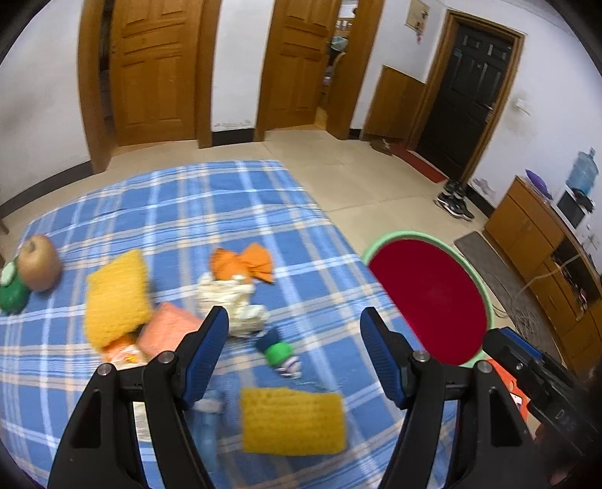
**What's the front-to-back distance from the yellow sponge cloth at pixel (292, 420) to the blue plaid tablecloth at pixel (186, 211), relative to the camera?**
Seen from the camera, the blue plaid tablecloth at pixel (186, 211) lies further off than the yellow sponge cloth at pixel (292, 420) by about 15.2 cm.

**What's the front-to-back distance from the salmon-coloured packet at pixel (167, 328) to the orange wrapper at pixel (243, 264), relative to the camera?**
Seen from the camera, the orange wrapper at pixel (243, 264) lies further off than the salmon-coloured packet at pixel (167, 328) by about 8.6 cm.

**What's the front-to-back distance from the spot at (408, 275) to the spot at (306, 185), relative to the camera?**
Seen from the camera, the spot at (306, 185) lies further off than the spot at (408, 275) by about 101.3 cm.

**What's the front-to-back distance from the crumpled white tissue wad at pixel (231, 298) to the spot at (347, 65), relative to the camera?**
Seen from the camera, the spot at (347, 65) lies further off than the crumpled white tissue wad at pixel (231, 298) by about 154.5 cm.

